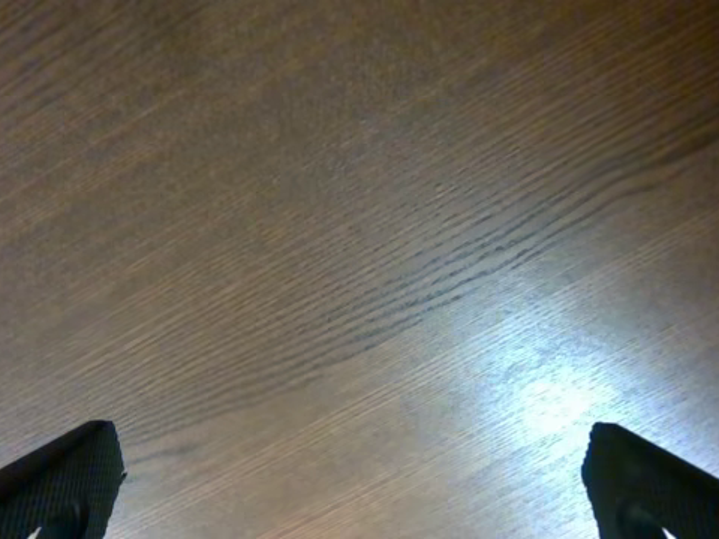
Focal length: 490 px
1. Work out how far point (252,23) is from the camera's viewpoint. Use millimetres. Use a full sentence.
In this image, the depth of point (252,23) is roughly 198 mm.
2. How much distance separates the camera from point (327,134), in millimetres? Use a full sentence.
The camera is separated from point (327,134) by 215 mm.
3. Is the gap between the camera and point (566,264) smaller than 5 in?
no
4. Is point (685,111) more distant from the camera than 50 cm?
no
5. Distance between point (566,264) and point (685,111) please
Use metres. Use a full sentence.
The segment joining point (566,264) and point (685,111) has a length of 0.089 m.
